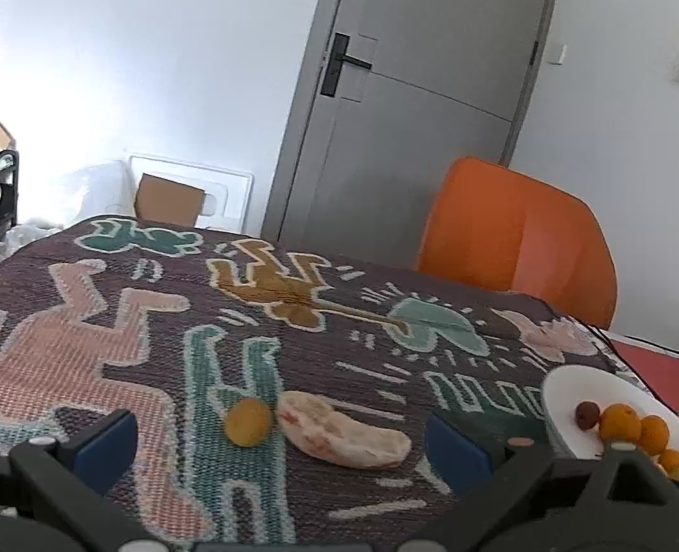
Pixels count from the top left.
point column 217, row 65 depth estimate:
59.7 inches
the small orange fruit located at column 249, row 423 depth value:
9.9 inches
the small orange fruit located at column 249, row 423 to the table located at column 84, row 348 dist:
5.1 inches
extra camera distance point column 121, row 80 compared to the table located at column 84, row 348:
46.9 inches
